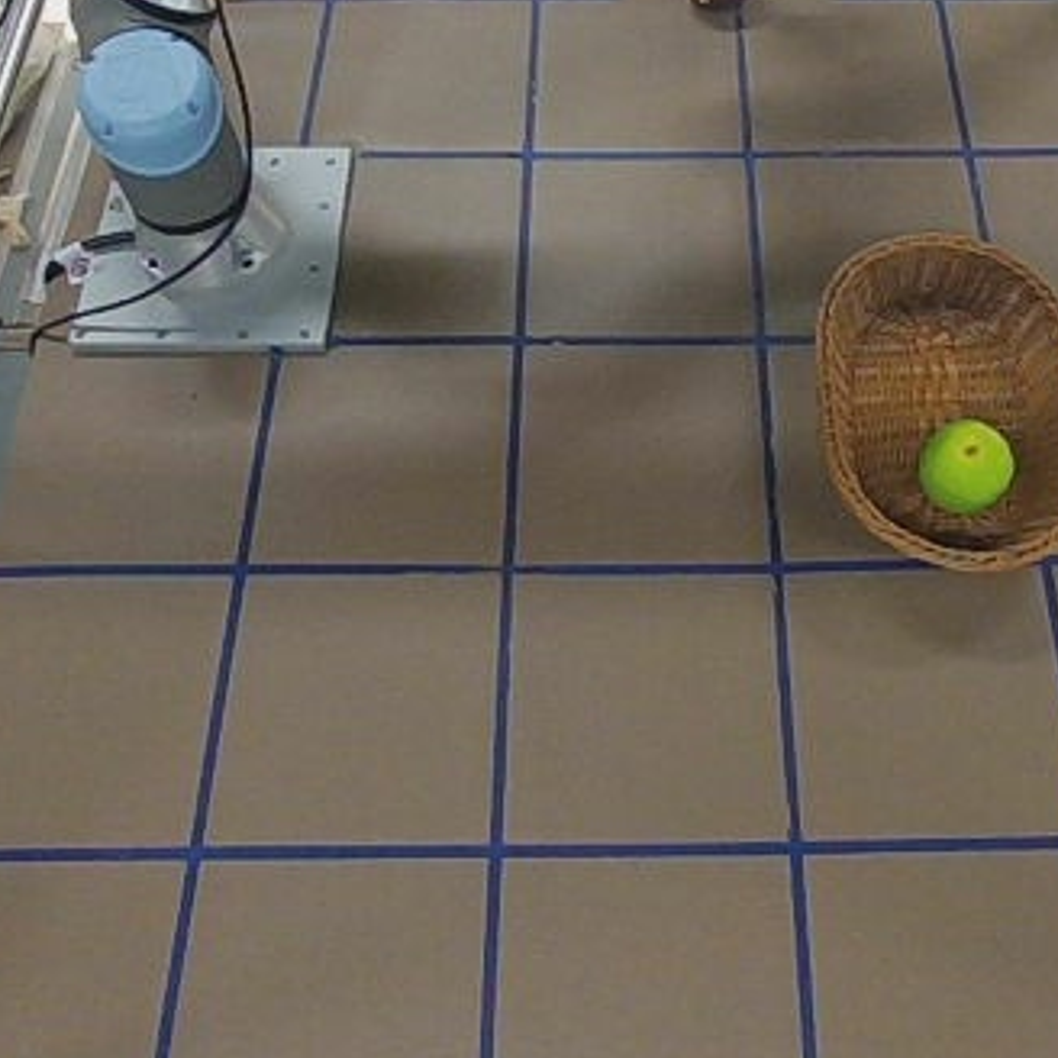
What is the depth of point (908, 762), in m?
0.98
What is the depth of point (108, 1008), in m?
0.89
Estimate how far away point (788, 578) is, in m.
1.06
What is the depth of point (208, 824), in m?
0.96
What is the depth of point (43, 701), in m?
1.00
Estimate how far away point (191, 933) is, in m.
0.92
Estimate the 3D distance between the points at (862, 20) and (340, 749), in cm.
98.5
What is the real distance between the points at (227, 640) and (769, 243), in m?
0.65
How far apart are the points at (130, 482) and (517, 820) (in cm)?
48.1
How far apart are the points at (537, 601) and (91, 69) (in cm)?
60.5
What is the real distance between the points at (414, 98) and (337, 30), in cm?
14.5
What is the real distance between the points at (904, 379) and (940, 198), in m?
0.24
